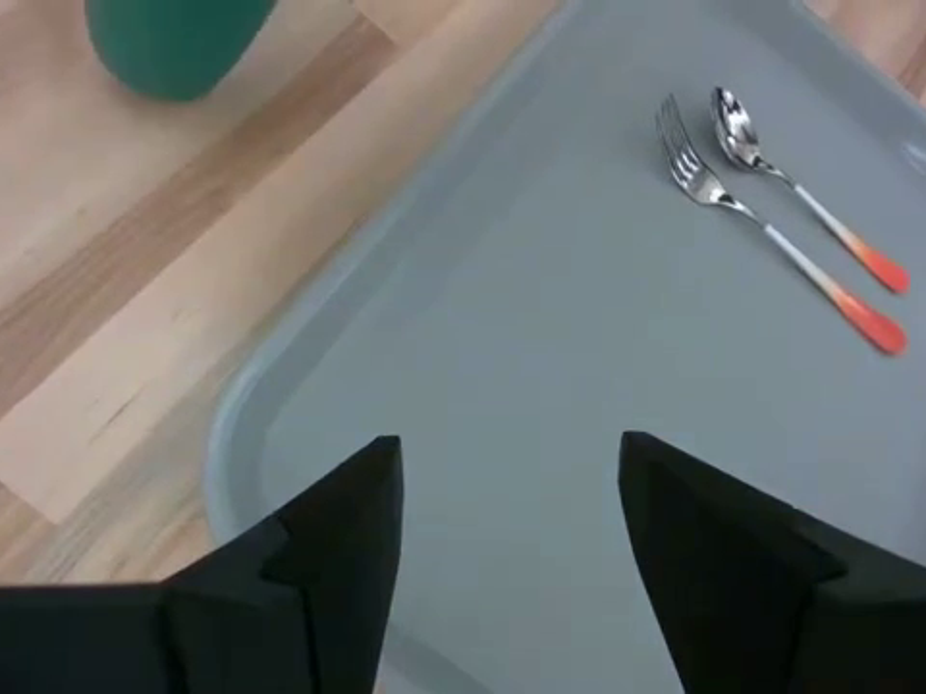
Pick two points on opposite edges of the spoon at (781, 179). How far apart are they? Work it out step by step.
Real size ≈ 15.7 cm
Opposite edges: (712, 107), (888, 289)
Size in the image = √((888 - 712)² + (289 - 107)²) = 253 px
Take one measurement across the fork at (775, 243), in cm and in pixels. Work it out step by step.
Real size ≈ 18.8 cm
Opposite edges: (656, 122), (878, 347)
Size in the image = √((878 - 656)² + (347 - 122)²) = 316 px
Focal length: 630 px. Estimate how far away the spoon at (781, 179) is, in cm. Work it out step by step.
Depth = focal length × real size / size in the image = 630 × 15.7 / 253 = 39.1 cm
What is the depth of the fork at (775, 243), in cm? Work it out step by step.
Depth = focal length × real size / size in the image = 630 × 18.8 / 316 = 37.5 cm
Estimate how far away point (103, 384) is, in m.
0.25
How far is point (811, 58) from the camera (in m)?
0.40
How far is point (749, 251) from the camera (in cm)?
35.9
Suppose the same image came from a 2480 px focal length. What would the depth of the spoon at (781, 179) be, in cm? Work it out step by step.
Depth = focal length × real size / size in the image = 2480 × 15.7 / 253 = 153.9 cm
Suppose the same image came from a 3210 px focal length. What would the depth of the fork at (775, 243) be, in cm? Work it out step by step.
Depth = focal length × real size / size in the image = 3210 × 18.8 / 316 = 191.0 cm
